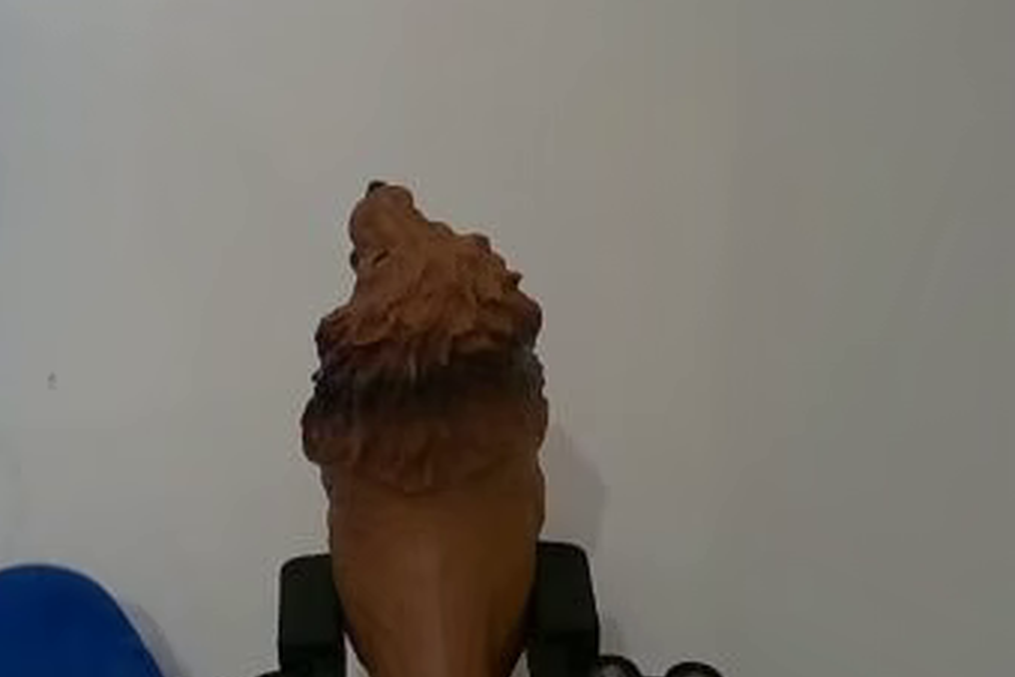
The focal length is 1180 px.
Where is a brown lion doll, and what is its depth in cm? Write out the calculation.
Position in the image: (426, 414)
Opposite edges: (330, 507), (543, 507)
Span in the image = 543 - 330 = 213 px
Physical span ≈ 2.9 cm
Depth = focal length * physical span / span in the image = 1180 * 2.9 / 213 = 16.1 cm
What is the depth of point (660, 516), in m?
0.21
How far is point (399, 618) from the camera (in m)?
0.15
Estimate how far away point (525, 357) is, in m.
0.16
